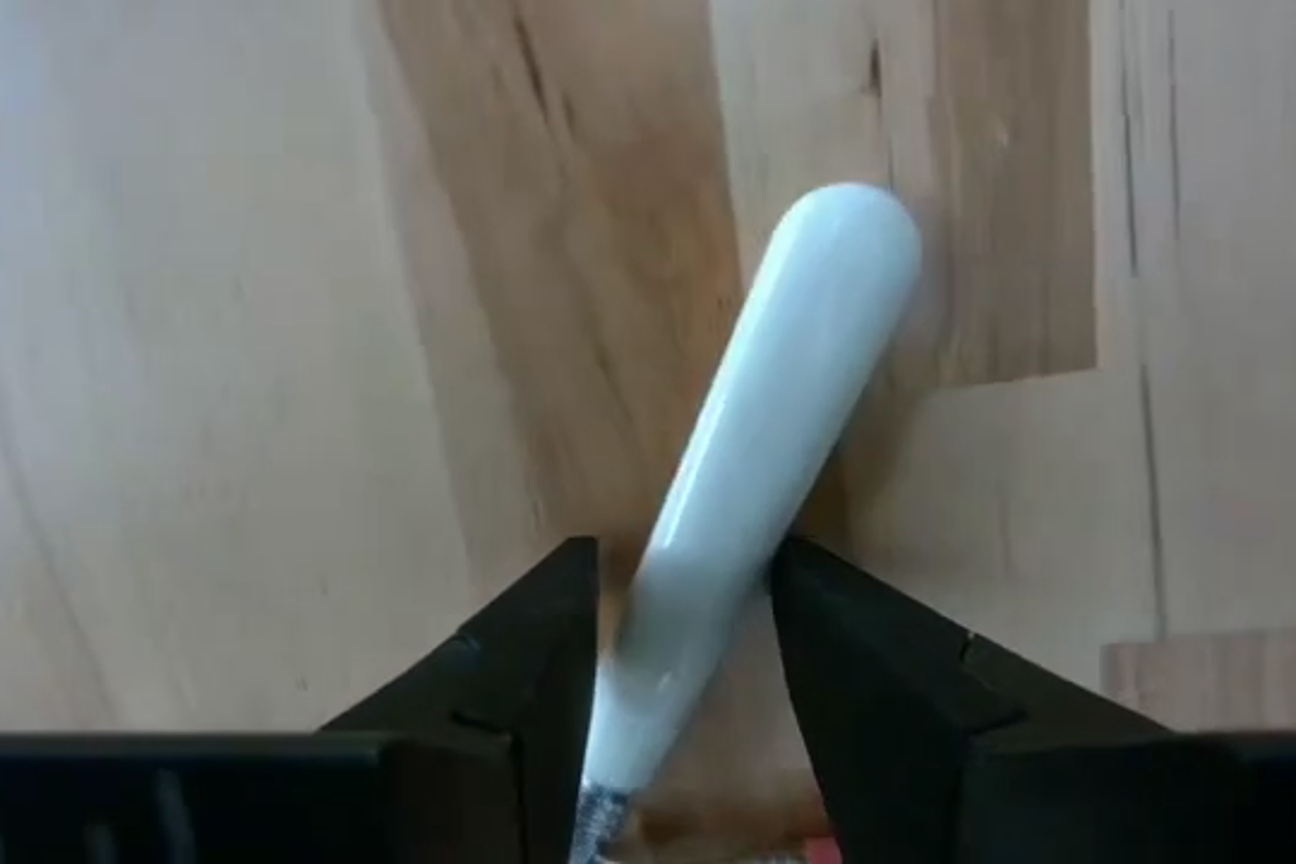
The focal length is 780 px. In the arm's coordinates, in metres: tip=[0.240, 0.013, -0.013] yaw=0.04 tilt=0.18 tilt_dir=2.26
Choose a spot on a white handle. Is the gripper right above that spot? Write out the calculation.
White handle: at (836, 279)
Where the gripper would land: (696, 574)
Error right in the picture ≈ 0.017 m
Error up in the picture ≈ 0.041 m
Picture right, in the arm's axes = (cos(yaw), sin(yaw)) = (cos(0.04), sin(0.04)) = (0.999, 0.040)
Picture up, in the arm's axes = (-sin(yaw), cos(yaw)) = (-0.040, 0.999)
Move = error right × picture right + error up × picture up = 0.017 × (0.999, 0.040) + 0.041 × (-0.040, 0.999) = (0.015, 0.042) m
New position = tip + move = (0.240, 0.013) + (0.015, 0.042) = (0.255, 0.055) m
Distance to move = √(0.015² + 0.042²) = 0.045 m
Lined up (within 0.02 m)? 0.045 ≥ 0.02, so no
